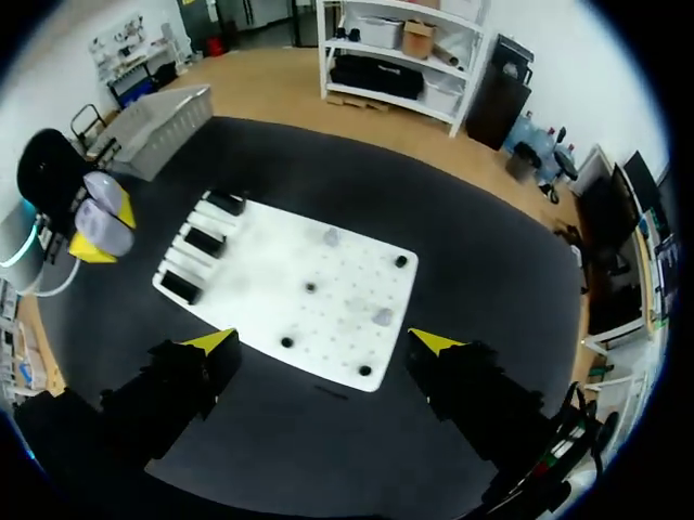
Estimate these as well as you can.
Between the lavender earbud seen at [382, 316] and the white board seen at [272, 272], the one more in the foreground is the lavender earbud.
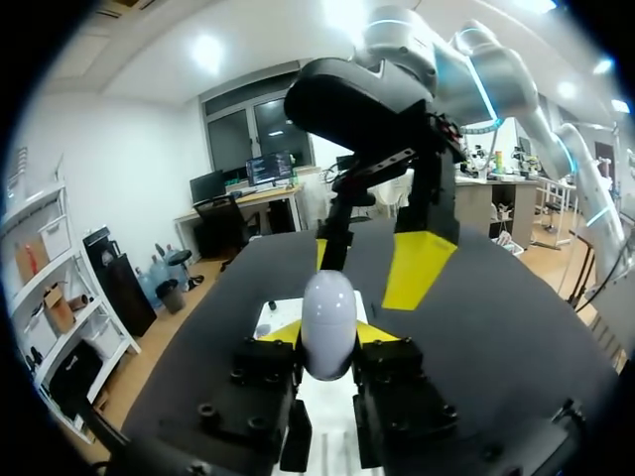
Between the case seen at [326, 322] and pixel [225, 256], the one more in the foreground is the case seen at [326, 322].
